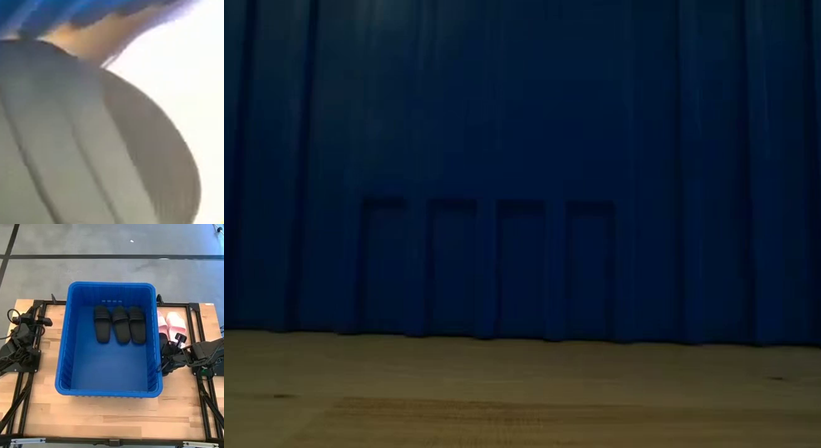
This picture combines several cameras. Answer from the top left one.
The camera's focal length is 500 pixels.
the surface at (18, 136) depth estimate - 11.9cm
lens-to-surface at (13, 210) distance - 10.9cm
distance camera to the surface at (35, 70) - 13.2cm
the surface at (8, 124) ↔ the surface at (35, 70) distance - 2.0cm
distance from the surface at (18, 136) to the surface at (13, 210) - 1.9cm
